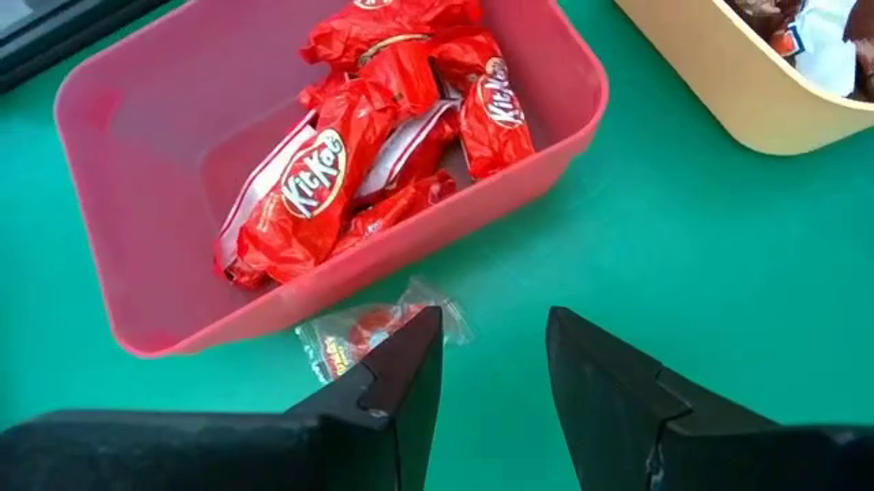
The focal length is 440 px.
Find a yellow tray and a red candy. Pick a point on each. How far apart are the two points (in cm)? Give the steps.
Yellow tray: pixel (781, 116), depth ≈ 15.0 cm
Red candy: pixel (290, 232), depth ≈ 17.0 cm
Gap in the image plane ≈ 17.9 cm
Depth gap = 17.0 − 15.0 = 2.0 cm
Straight-line distance = √(gap in the image plane² + depth gap²) = √(17.9² + 2.0²) = 18.0 cm
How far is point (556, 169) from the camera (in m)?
0.16
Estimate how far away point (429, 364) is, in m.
0.08
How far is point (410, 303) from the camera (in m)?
0.19
